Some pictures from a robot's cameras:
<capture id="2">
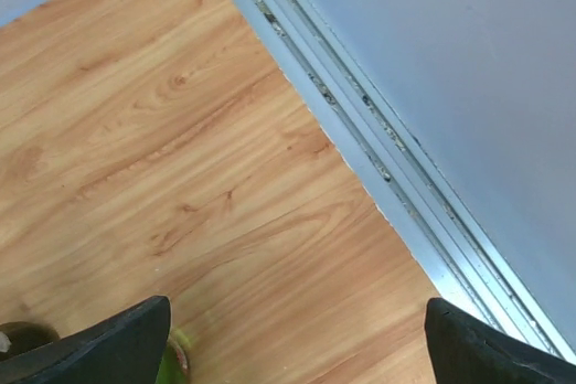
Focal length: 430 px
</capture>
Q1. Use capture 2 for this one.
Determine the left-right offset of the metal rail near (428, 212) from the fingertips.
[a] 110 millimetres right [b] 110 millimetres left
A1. a

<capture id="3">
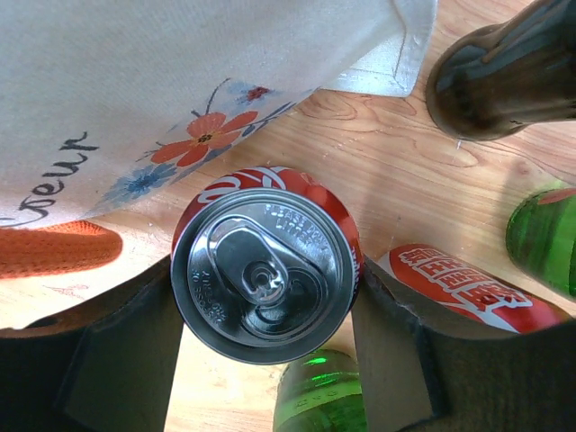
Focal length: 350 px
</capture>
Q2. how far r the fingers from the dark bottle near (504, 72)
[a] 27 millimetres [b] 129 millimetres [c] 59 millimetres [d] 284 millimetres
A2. b

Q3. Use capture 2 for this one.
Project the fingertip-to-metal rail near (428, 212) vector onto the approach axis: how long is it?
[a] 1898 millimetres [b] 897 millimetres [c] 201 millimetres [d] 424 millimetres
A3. c

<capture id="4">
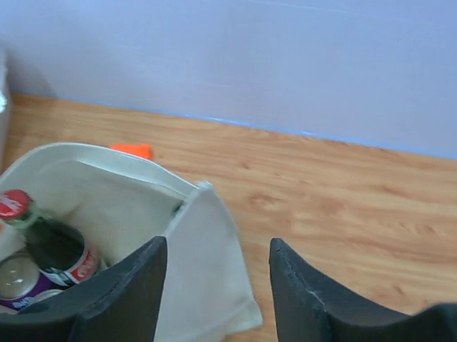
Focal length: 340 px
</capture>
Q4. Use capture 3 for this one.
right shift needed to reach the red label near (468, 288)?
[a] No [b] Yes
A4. b

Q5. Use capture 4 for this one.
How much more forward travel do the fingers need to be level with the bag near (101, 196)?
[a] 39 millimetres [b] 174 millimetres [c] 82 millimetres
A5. b

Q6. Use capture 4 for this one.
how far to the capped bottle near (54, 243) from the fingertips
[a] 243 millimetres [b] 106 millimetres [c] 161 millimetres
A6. a

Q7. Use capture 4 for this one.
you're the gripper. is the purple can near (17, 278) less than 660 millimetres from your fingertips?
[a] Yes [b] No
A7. a

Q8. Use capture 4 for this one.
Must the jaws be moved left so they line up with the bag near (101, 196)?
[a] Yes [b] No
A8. a

